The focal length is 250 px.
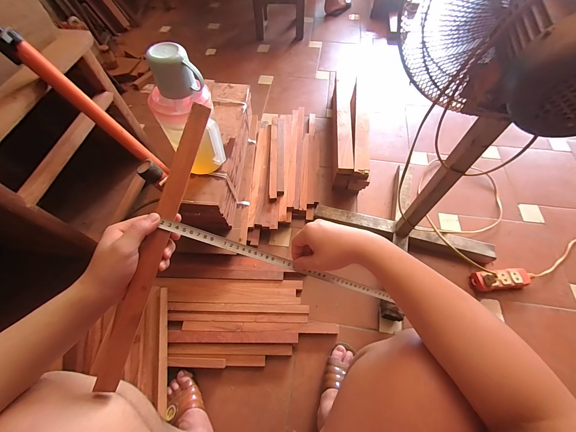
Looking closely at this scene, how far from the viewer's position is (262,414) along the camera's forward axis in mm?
662

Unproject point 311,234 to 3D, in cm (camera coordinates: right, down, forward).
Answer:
(3.4, 2.7, 37.5)

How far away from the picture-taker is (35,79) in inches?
21.51

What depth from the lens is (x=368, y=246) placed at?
33.2 centimetres

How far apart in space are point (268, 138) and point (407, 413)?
99.0cm

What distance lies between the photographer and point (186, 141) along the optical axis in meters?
0.356

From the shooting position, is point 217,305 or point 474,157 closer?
point 474,157

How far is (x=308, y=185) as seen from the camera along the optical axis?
3.232 ft

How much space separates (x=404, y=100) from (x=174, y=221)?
132.7 cm

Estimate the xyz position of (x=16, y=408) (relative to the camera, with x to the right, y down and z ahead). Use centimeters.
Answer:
(-29.3, 20.7, 27.3)

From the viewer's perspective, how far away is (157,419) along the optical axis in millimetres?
415

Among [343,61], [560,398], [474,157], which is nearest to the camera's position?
[560,398]

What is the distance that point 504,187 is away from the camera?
1.028m

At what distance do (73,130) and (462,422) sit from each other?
0.936m

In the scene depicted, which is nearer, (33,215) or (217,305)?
(33,215)

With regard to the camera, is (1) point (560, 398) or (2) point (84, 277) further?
(2) point (84, 277)

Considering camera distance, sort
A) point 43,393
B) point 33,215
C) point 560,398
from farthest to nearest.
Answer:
point 33,215, point 43,393, point 560,398

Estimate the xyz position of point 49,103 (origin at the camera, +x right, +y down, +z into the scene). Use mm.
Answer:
(-537, -254, 569)

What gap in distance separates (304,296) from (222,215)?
35.6 cm

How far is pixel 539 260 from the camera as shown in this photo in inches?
33.75

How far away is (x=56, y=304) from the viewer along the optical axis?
292mm

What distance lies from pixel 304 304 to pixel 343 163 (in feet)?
1.590

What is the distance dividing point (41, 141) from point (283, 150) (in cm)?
70.1
